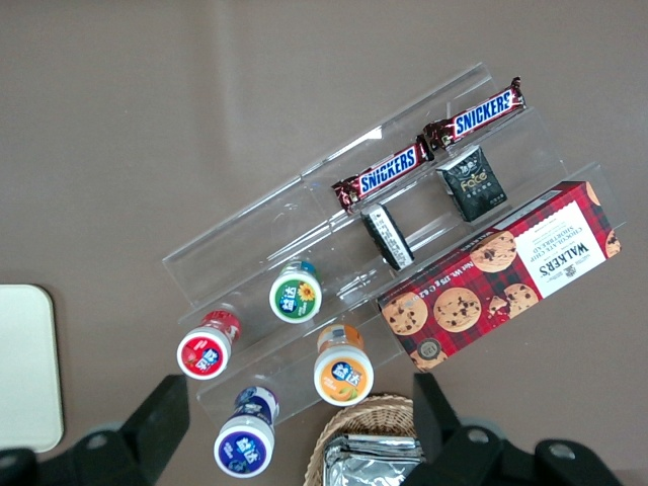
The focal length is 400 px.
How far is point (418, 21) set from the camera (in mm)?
552

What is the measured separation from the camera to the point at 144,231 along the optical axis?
58.1cm

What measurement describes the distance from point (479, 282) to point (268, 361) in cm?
27.8

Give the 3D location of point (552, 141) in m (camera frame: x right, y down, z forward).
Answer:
(0.318, -0.142, 0.578)

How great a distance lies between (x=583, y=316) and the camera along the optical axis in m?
0.609

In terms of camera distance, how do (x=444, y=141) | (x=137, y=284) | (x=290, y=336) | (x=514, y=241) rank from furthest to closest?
(x=137, y=284)
(x=290, y=336)
(x=444, y=141)
(x=514, y=241)

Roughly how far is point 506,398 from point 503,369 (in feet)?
0.167

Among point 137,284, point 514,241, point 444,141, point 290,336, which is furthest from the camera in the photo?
point 137,284

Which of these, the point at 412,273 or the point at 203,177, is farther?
the point at 203,177

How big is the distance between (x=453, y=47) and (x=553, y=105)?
0.165m

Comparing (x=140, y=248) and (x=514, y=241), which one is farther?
(x=140, y=248)

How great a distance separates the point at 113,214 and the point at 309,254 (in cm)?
28.5

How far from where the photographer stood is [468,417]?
24.82 inches

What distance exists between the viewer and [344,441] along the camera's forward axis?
0.571 metres

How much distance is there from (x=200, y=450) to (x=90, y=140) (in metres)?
0.487

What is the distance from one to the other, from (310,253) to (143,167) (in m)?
0.265

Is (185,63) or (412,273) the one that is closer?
(412,273)

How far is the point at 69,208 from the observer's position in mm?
575

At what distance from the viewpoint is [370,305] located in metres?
0.577

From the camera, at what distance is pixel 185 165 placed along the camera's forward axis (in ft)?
1.874

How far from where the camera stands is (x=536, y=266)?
0.408 metres

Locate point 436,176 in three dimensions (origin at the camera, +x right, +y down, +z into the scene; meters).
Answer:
(0.152, -0.091, 0.573)

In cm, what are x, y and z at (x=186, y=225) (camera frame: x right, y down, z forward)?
(-20.7, -2.1, 58.0)
